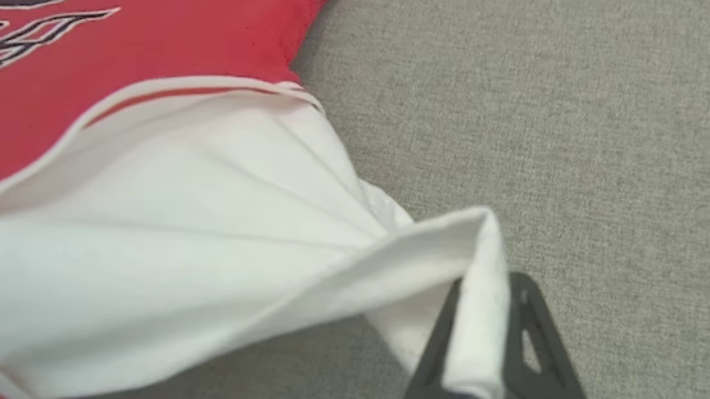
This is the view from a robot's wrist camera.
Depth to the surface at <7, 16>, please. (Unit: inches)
11.5 in
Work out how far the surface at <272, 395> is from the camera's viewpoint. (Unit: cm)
18.8 cm
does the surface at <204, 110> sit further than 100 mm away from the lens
yes
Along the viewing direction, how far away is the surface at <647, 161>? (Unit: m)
0.213 m
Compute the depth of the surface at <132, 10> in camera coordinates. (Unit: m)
0.278 m
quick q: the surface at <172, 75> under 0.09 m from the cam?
no
